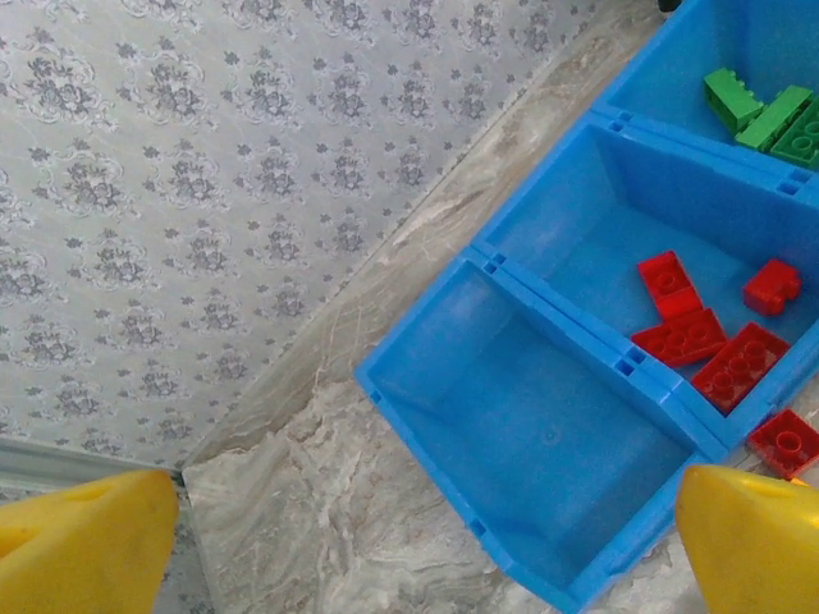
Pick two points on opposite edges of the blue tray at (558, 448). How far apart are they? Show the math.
Actual span ≈ 24.9 cm
Opposite edges: (412, 308), (655, 539)
Span in the image = √((655 - 412)² + (539 - 308)²) = 335 px
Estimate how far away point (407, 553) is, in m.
0.465
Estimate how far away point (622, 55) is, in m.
0.579
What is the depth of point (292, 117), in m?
0.525
